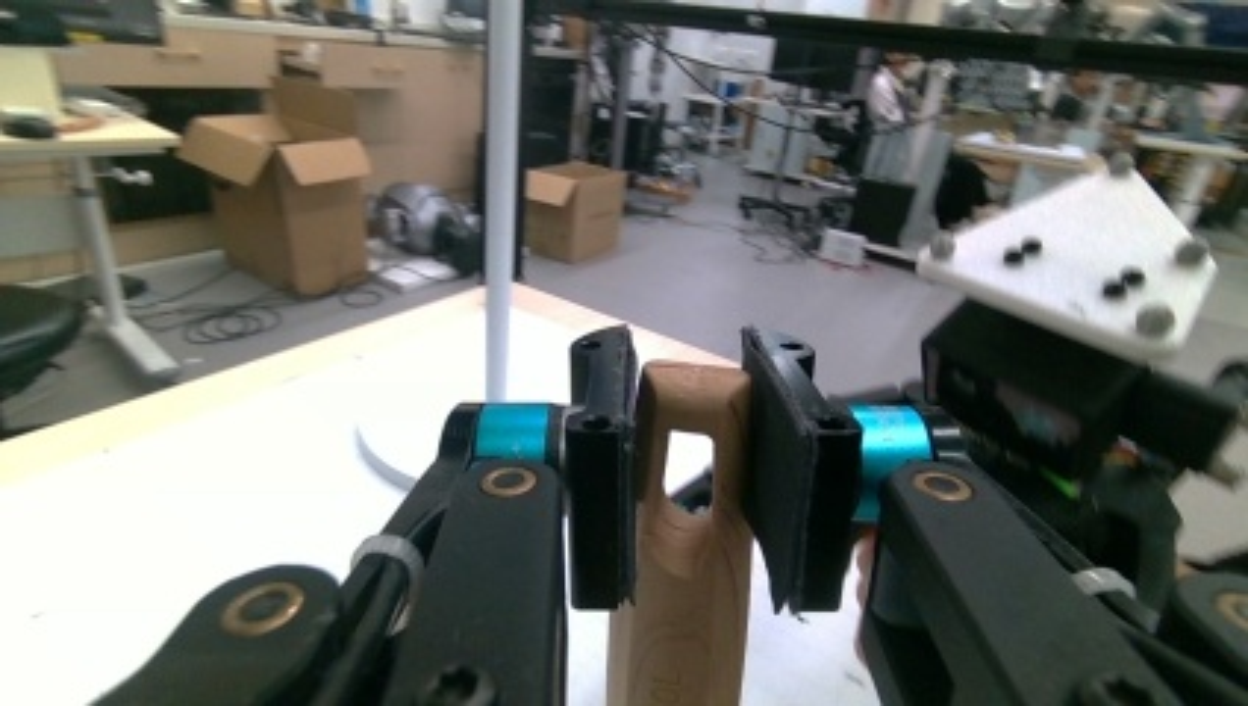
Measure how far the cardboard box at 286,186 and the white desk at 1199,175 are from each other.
It comes to 481.4 centimeters.
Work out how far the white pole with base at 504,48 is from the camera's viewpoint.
Roughly 40.2 centimeters.
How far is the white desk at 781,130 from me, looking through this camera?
Maybe 379.7 centimeters.
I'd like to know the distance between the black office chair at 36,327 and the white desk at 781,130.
I'd say 360.5 centimeters.
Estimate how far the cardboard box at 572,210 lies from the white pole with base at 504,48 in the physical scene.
Just about 229.6 centimeters.
